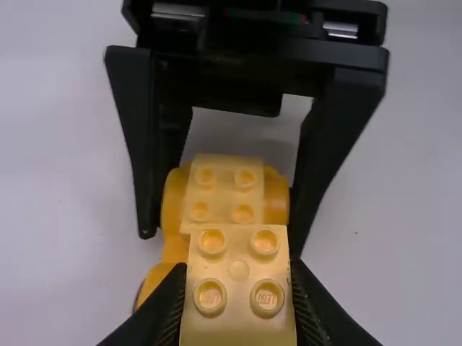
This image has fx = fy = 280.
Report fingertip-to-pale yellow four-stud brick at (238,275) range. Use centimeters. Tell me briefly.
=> Roughly 0.8 centimetres.
